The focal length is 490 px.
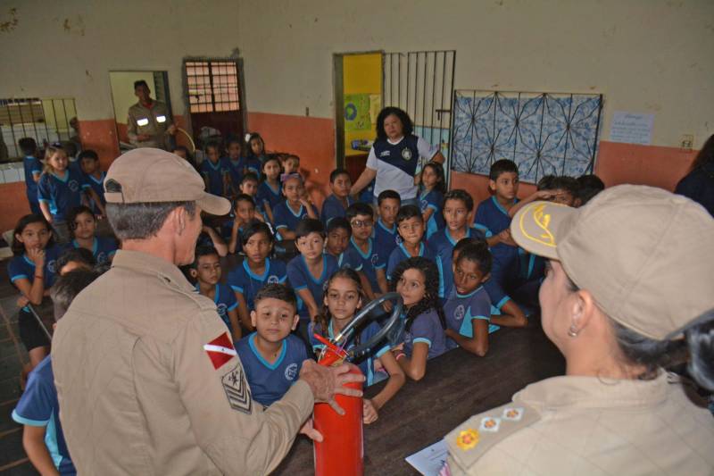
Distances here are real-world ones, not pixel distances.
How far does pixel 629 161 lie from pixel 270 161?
11.7ft

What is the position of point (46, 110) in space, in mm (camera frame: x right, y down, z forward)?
(-4259, -1753, 6766)

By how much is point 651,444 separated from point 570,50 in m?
4.47

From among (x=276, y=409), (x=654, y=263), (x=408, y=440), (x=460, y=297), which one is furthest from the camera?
(x=460, y=297)

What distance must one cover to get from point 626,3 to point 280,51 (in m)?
5.21

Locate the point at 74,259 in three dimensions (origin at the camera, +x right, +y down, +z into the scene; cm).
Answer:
(-163, 12, 284)

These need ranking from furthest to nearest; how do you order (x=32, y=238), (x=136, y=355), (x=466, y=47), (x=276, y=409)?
1. (x=466, y=47)
2. (x=32, y=238)
3. (x=276, y=409)
4. (x=136, y=355)

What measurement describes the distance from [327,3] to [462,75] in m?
2.67

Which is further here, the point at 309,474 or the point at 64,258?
the point at 64,258

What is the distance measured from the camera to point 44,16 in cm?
648

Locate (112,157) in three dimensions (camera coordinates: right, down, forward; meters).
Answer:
(-3.65, -1.20, 7.36)

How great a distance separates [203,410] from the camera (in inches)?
44.1

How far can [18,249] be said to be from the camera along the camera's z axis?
356cm

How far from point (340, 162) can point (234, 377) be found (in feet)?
20.9

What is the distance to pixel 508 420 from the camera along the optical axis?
2.68ft

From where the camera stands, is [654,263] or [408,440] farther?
[408,440]

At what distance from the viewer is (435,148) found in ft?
18.4

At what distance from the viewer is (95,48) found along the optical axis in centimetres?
700

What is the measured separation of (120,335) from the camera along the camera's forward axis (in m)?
1.11

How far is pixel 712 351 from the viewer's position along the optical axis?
0.72m

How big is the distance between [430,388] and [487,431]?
1.14m

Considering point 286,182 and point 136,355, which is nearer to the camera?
point 136,355

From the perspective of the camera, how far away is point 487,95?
204 inches
